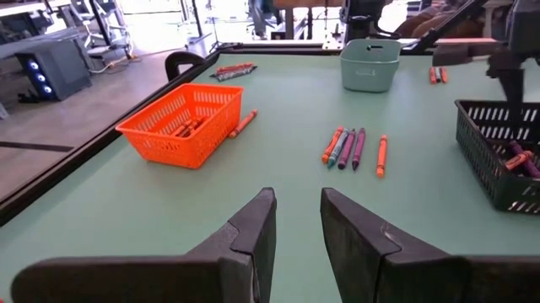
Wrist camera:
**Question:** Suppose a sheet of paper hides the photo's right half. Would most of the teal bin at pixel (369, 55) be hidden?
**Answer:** Yes

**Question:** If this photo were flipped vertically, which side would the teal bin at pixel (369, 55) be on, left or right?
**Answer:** Right

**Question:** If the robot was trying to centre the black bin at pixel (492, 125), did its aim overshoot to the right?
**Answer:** No

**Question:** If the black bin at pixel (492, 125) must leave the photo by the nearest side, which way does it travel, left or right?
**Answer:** Right

